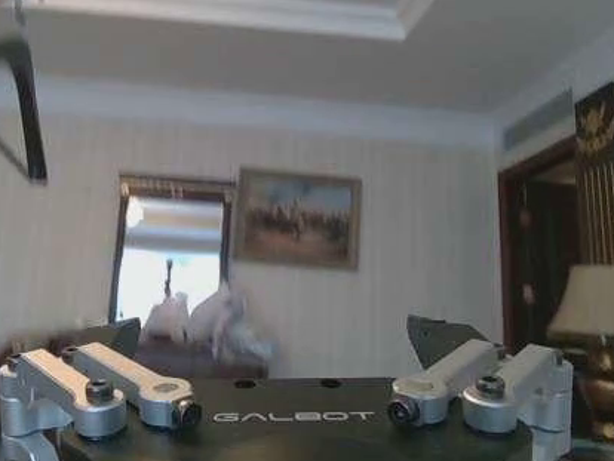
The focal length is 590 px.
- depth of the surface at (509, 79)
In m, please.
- about 3.56 m
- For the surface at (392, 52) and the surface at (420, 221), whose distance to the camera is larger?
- the surface at (420, 221)
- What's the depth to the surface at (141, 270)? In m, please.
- about 3.53 m
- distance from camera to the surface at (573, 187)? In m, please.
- about 3.66 m
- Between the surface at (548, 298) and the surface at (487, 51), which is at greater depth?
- the surface at (548, 298)
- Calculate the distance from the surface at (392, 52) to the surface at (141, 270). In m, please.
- about 1.95 m
